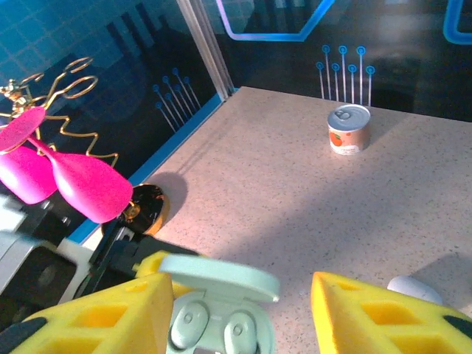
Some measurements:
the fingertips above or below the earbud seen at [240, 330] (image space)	above
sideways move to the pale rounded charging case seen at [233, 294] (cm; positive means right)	-0.3
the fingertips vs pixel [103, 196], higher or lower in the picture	lower
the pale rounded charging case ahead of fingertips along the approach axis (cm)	3.9
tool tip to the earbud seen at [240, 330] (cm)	5.5
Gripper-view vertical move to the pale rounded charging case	down
